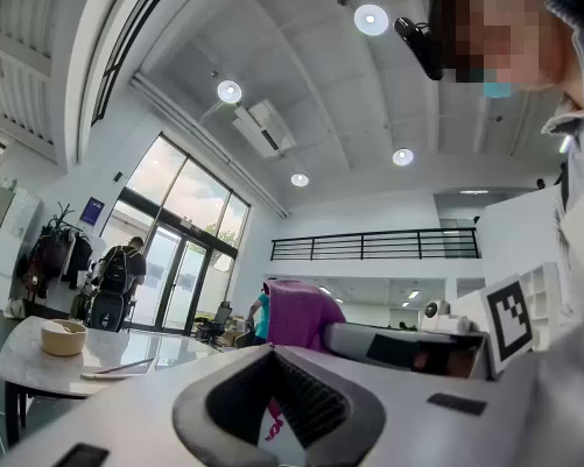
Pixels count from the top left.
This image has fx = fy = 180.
Please tell me the depth of the spot at (357, 216) as seen from the camera.
Answer:
5.43 m
Which has the larger depth value, the spot at (176, 249) or the spot at (353, 164)?
Answer:
the spot at (353, 164)
Of the two, the spot at (324, 174) and the spot at (234, 134), which is closest to the camera?
Answer:
the spot at (234, 134)
How far away does the spot at (240, 295) sit from the point where this was shot?
Answer:
4.79 m
I need to know if the spot at (266, 189) is closer than 4 m to the camera.
Answer:
no
distance from the spot at (234, 134) to the spot at (240, 295)?
Answer:
4.85 m
How much distance lies between the spot at (266, 189) and the spot at (176, 249), point to point?
Answer:
3.31 m
